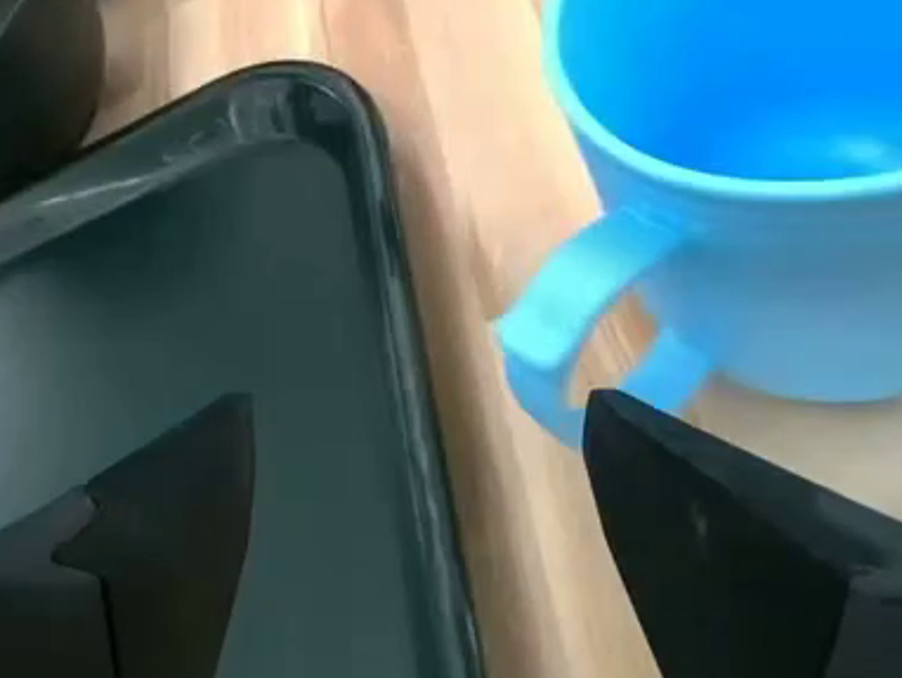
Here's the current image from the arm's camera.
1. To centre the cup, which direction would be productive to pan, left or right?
Right.
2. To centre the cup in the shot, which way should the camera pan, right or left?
Right.
